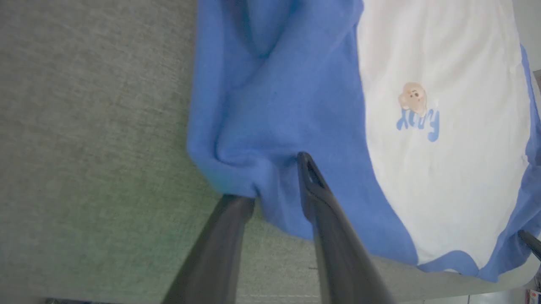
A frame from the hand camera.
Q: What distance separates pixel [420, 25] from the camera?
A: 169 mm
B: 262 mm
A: A
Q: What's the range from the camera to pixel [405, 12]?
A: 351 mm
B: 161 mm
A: B
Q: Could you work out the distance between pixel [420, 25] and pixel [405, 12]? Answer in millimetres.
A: 20 mm
